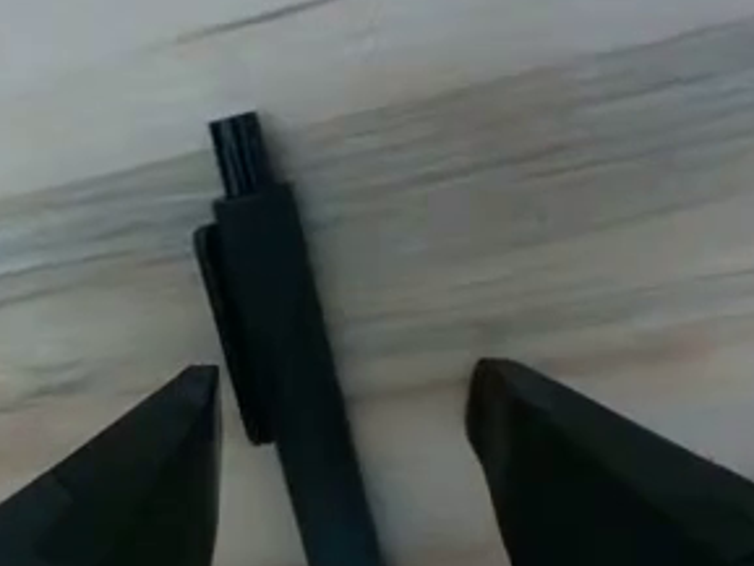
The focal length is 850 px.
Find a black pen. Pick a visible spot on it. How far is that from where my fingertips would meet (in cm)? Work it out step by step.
Where the fingertips would meet: pixel (347, 400), depth ~ 11.0 cm
Black pen: pixel (251, 246), depth ~ 10.6 cm
Forward = object depth - fingertip depth = 10.6 - 11.0 = -0.4 cm
Right of the fingertips ~ -1.2 cm
Down from the fingertips ~ -2.0 cm
Distance = sqrt(forward**2 + right**2 + down**2) = sqrt((-0.4)**2 + (-1.2)**2 + (-2.0)**2) = 2.4 cm
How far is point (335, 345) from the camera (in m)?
0.114
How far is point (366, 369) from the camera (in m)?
0.114
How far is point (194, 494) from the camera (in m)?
0.085
